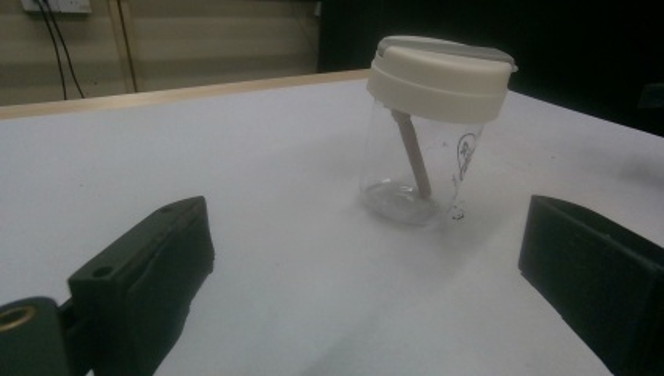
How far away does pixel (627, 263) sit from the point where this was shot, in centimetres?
Around 5.9 cm.
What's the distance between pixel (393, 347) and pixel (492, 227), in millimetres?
Around 138 mm, point to point.
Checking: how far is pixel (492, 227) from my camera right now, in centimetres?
Estimated at 25.8 cm.
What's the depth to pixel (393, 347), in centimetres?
Looks like 16.7 cm.
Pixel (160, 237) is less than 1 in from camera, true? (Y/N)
N
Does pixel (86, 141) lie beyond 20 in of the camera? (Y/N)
N
